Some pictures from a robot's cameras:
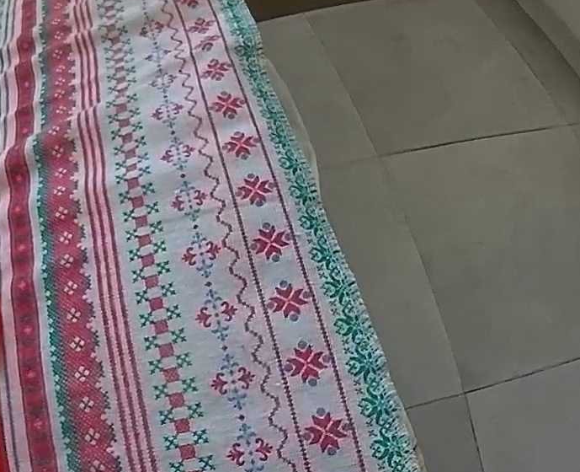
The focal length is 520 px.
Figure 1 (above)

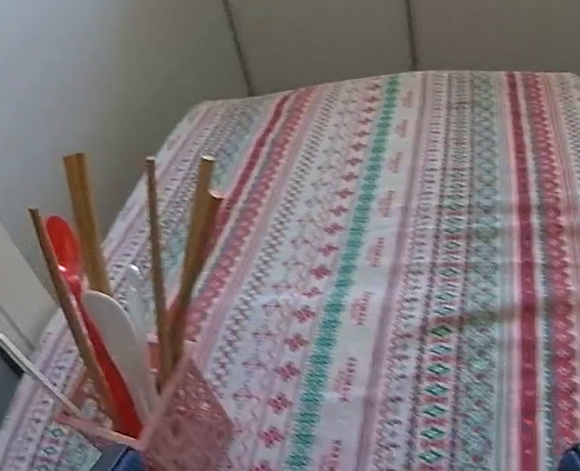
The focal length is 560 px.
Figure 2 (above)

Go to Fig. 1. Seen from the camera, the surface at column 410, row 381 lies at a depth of 50.8 cm.
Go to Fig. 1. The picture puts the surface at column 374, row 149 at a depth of 64.5 cm.
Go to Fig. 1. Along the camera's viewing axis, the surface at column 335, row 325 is 21.2 cm out.
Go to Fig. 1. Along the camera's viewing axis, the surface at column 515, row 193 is 60.2 cm out.
